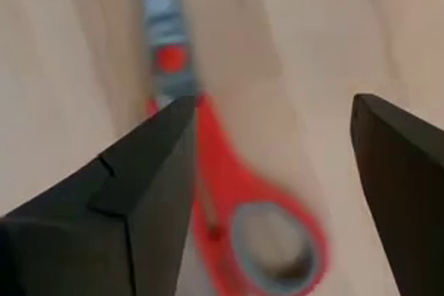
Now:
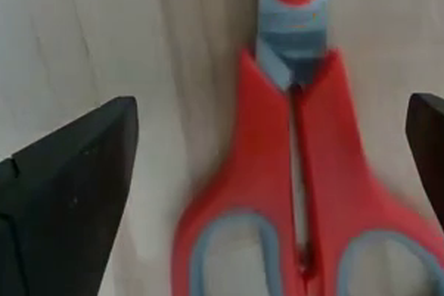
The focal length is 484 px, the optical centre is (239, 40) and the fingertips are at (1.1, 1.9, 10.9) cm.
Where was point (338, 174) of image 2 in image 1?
[216, 164]
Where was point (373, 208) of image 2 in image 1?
[247, 187]
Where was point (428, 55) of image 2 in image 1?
[265, 85]
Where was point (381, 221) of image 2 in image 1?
[255, 196]
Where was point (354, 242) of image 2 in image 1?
[239, 211]
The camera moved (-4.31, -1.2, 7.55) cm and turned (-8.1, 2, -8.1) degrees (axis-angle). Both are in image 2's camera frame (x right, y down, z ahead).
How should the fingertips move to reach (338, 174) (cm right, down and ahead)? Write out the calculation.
Match in image 1: (216, 164)
Lens distortion: small
Corrected for the turn = (216, 164) rotated by (8.1, -2, 8.1) degrees = (188, 88)
Shift in x = 188 - 338 = -150 px
Pixels from centre = 188 - 239 = -51 px
Depth = (focal length * move right - pixels from centre * move ahead) / shift = (484 * (-4.31) - (-51) * 7.55) / (-150) = (-2086.04 - (-385.05)) / (-150) = -1700.99 / (-150) = 11.3 cm
Right of the camera = (x - centre x) * depth / focal length = (338 - 239) * 11.3 / 484 = 2.3 cm
Down from the camera = (y - centre y) * depth / focal length = (174 - 40) * 11.3 / 484 = 3.1 cm
Offset = (right, down, depth) - fingertips = (2.3, 3.1, 11.3) - (1.1, 1.9, 10.9) = (1.2, 1.2, 0.4) cm
If I closed now, would that point be between the fingertips? maybe
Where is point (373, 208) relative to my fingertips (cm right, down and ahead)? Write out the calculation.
Match in image 1: (247, 187)
Lens distortion: small
Corrected for the turn = (247, 187) rotated by (8.1, -2, 8.1) degrees = (215, 114)
Shift in x = 215 - 373 = -158 px
Pixels from centre = 215 - 239 = -24 px
Depth = (focal length * move right - pixels from centre * move ahead) / shift = (484 * (-4.31) - (-24) * 7.55) / (-158) = (-2086.04 - (-181.2)) / (-158) = -1904.84 / (-158) = 12.1 cm
Right of the camera = (x - centre x) * depth / focal length = (373 - 239) * 12.1 / 484 = 3.3 cm
Down from the camera = (y - centre y) * depth / focal length = (208 - 40) * 12.1 / 484 = 4.2 cm
Offset = (right, down, depth) - fingertips = (3.3, 4.2, 12.1) - (1.1, 1.9, 10.9) = (2.2, 2.3, 1.2) cm
If I closed now, would that point be between the fingertips? no
